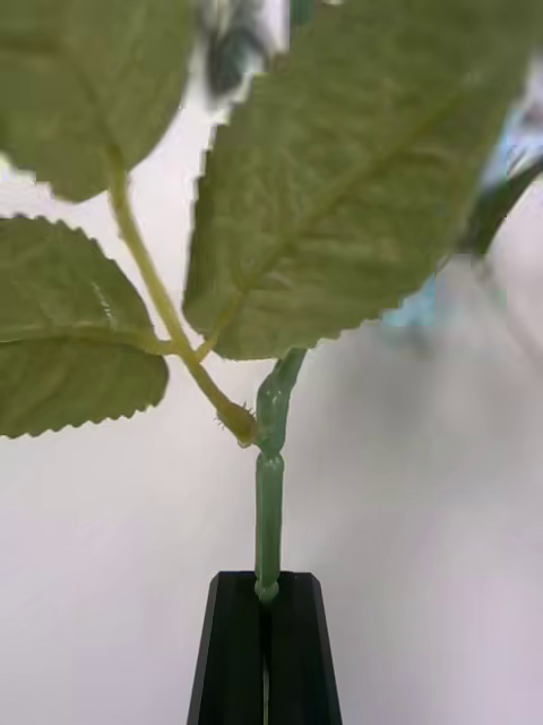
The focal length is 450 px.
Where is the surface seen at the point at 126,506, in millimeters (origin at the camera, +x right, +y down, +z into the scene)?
(-79, 80, 246)

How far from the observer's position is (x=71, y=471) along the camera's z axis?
0.795 feet

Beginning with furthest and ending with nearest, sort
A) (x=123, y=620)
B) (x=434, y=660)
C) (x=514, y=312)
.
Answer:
(x=514, y=312)
(x=434, y=660)
(x=123, y=620)

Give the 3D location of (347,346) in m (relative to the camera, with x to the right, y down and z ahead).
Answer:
(0.058, -0.012, 0.329)

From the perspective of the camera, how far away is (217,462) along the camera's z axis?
271mm

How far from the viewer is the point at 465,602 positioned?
29.8cm

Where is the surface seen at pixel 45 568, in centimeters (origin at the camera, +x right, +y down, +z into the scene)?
(-11.4, 10.5, 22.5)

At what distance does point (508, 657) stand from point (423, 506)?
113 millimetres

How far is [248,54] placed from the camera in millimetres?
386

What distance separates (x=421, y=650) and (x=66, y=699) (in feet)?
0.674

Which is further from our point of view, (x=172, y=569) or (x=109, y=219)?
(x=109, y=219)

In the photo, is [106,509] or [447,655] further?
[447,655]

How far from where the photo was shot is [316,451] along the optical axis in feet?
0.967

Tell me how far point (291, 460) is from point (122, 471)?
0.340 ft

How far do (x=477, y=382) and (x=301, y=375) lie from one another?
15.8cm

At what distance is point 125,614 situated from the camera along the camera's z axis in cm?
23.0

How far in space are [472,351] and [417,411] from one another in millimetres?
83

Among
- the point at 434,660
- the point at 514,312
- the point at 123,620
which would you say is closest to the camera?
the point at 123,620

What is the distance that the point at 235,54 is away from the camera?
0.381 metres

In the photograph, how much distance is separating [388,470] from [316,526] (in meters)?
0.067

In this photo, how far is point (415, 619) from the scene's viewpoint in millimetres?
282

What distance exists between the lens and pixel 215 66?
369mm
